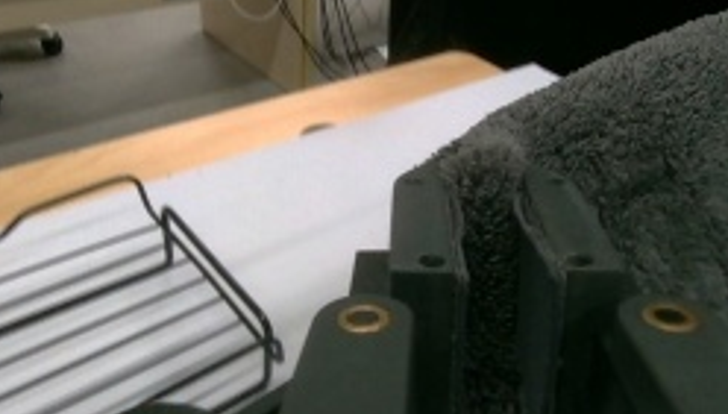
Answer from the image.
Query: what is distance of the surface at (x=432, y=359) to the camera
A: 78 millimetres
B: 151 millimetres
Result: A
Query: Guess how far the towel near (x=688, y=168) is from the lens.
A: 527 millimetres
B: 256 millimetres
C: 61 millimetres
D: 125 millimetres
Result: D
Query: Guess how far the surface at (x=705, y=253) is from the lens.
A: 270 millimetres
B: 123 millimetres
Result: B
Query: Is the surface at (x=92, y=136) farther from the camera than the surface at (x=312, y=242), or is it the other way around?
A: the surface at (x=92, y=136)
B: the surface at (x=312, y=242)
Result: A
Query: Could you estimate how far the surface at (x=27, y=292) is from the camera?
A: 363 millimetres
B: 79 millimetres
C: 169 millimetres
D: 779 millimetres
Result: A
